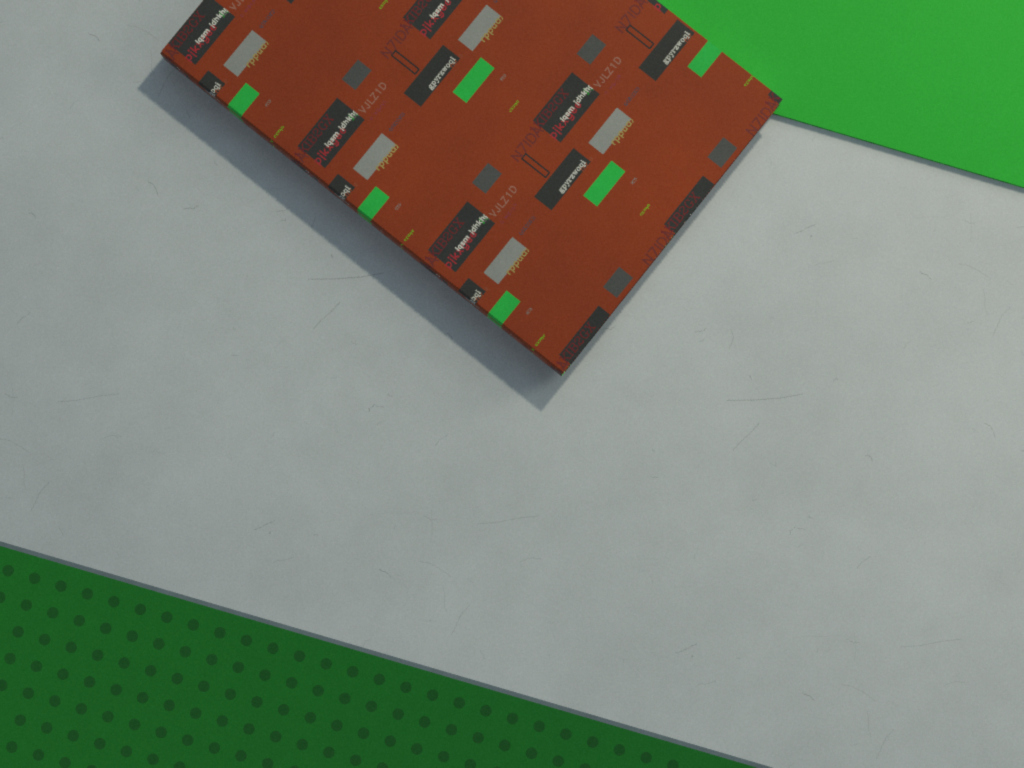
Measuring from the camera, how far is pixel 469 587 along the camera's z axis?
3.040 feet

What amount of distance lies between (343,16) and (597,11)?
0.11 metres

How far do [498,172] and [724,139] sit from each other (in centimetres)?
9.6

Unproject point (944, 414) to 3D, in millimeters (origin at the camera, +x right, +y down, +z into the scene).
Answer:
(183, 13, 932)

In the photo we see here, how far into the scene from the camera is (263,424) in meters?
0.93

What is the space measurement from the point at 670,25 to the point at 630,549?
221 millimetres

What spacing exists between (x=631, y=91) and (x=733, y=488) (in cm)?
17.2

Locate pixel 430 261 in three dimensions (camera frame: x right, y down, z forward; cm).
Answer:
(-3.4, -5.1, 92.2)

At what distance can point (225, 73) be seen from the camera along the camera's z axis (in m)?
0.93

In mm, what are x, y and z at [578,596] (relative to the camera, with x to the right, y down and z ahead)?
(28, 89, 926)

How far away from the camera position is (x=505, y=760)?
1529 mm

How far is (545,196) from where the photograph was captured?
0.92m

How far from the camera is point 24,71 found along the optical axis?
0.94 metres

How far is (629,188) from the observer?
36.41 inches

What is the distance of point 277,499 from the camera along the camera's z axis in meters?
0.93

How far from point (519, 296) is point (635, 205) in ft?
0.20

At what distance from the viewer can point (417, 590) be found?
0.93m

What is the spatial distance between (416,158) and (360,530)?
15.8 cm
